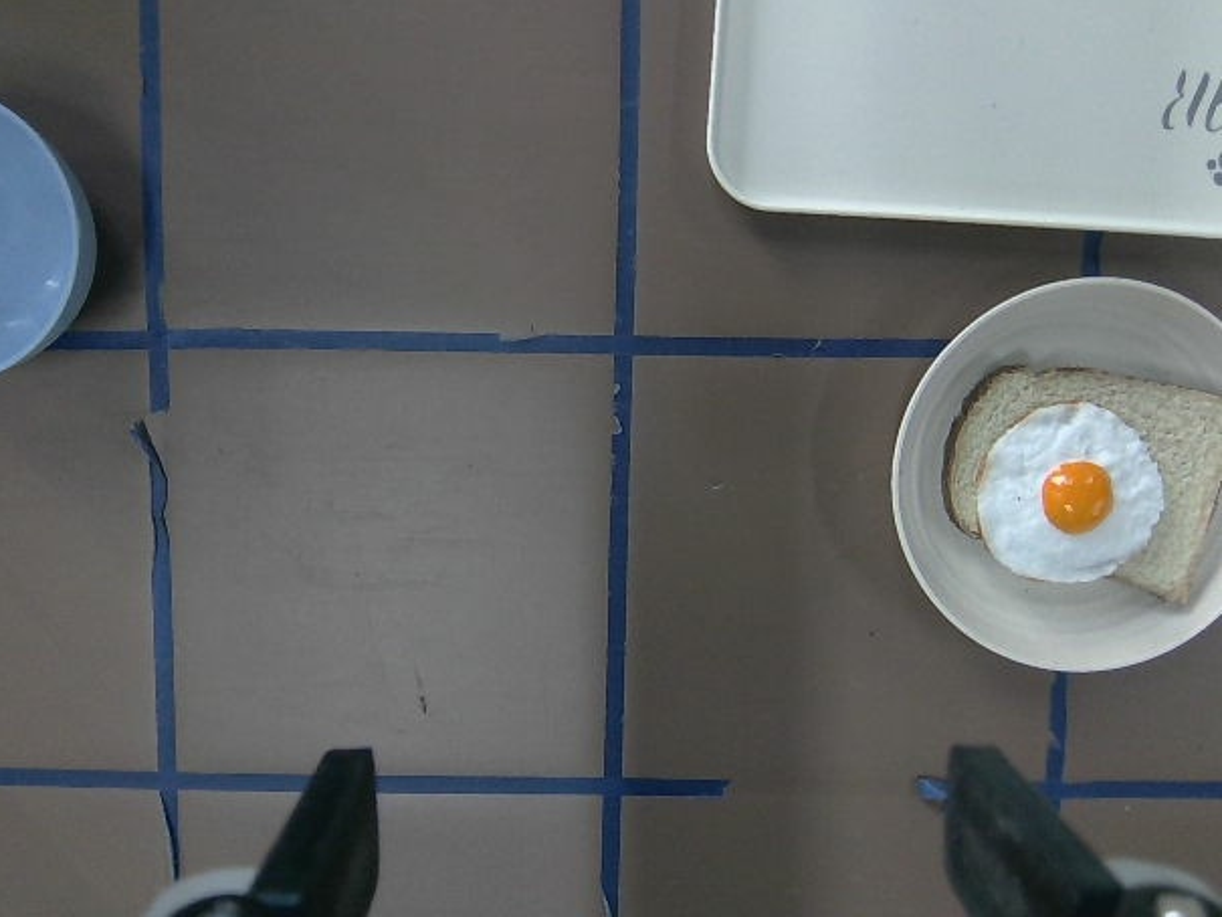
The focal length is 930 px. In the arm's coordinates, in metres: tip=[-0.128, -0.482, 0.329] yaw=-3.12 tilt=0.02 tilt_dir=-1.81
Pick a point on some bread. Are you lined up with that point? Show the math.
Bread: at (1178, 421)
Where the gripper would land: (602, 486)
Error right in the picture ≈ 0.291 m
Error up in the picture ≈ 0.036 m
Picture right, in the arm's axes = (cos(yaw), sin(yaw)) = (cos(-3.12), sin(-3.12)) = (-1.000, -0.022)
Picture up, in the arm's axes = (-sin(yaw), cos(yaw)) = (0.022, -1.000)
Move = error right × picture right + error up × picture up = 0.291 × (-1.000, -0.022) + 0.036 × (0.022, -1.000) = (-0.290, -0.042) m
New position = tip + move = (-0.128, -0.482) + (-0.290, -0.042) = (-0.418, -0.524) m
Distance to move = √((-0.290)² + (-0.042)²) = 0.293 m
Lined up (within 0.02 m)? 0.293 ≥ 0.02, so no
